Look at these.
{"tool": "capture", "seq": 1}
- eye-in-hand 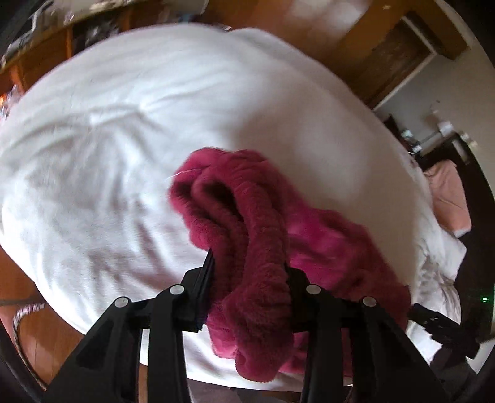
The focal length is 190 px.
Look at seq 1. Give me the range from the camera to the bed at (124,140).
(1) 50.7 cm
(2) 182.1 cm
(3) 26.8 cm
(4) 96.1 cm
3
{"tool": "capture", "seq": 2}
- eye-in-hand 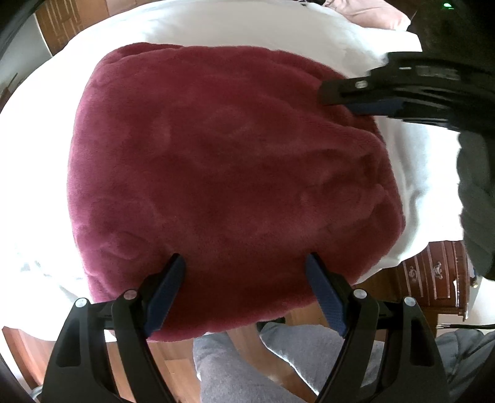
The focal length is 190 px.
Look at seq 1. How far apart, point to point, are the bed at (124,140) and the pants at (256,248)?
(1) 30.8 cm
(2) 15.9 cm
1
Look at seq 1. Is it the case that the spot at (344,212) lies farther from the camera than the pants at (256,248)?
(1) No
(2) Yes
2
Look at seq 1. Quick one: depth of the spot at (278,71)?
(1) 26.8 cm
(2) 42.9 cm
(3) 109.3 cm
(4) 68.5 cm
2
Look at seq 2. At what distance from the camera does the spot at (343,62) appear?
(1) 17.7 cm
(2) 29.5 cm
2
